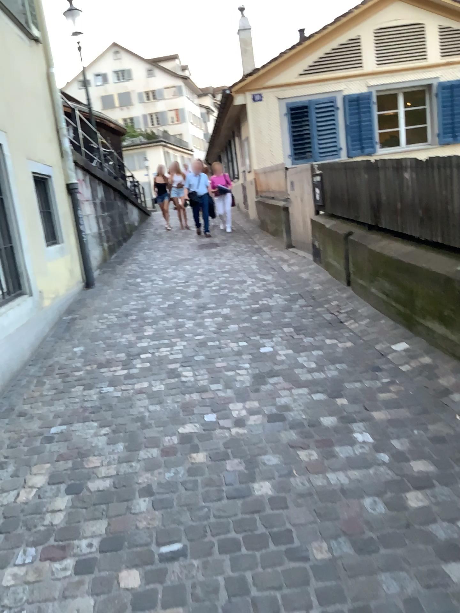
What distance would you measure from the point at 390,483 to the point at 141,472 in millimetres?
1129

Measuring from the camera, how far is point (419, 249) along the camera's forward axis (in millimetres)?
3742

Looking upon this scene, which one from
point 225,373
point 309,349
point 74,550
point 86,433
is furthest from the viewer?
point 309,349

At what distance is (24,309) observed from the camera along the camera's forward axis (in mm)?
4473

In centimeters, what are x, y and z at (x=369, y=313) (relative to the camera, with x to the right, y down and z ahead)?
(120, 12, 439)

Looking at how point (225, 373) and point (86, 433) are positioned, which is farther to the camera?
point (225, 373)

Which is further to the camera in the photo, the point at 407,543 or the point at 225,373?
the point at 225,373

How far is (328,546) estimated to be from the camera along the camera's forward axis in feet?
6.09

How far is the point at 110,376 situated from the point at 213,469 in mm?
1540

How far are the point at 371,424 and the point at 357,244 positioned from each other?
2.35m

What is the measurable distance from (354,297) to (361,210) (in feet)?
2.69

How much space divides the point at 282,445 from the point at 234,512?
551 millimetres

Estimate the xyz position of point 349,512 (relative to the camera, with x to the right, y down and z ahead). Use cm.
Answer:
(48, 84, 202)

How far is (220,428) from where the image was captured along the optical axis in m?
2.78

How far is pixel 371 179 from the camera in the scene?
4.45 metres

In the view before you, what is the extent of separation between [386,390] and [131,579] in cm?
185

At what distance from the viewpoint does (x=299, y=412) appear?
289 cm

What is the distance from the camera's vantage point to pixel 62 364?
13.3 ft

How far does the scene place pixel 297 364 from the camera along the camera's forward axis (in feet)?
11.8

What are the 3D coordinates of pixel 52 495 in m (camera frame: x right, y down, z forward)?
(-0.79, 0.88, 2.30)

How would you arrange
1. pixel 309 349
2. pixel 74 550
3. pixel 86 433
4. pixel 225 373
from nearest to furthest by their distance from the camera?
pixel 74 550
pixel 86 433
pixel 225 373
pixel 309 349

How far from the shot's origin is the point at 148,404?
3.16 metres
